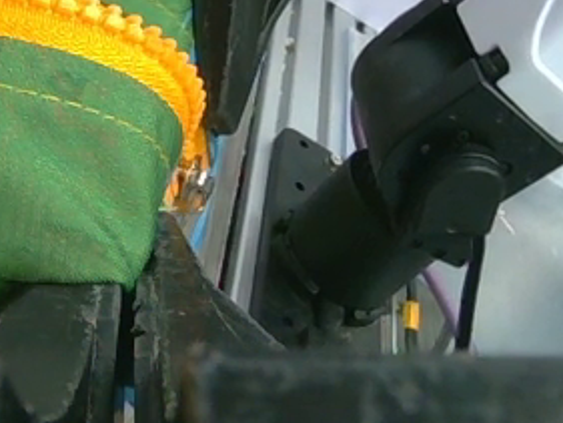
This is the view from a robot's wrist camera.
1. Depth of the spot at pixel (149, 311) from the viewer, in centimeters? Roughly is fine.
About 10 centimeters.
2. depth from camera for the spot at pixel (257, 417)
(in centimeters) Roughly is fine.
About 3 centimeters.
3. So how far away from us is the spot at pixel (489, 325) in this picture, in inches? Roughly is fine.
About 21 inches.
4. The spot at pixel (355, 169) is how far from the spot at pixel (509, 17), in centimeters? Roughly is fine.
About 10 centimeters.
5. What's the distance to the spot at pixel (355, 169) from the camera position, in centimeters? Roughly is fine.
About 41 centimeters.
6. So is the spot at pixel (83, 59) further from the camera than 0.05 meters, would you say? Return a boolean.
True
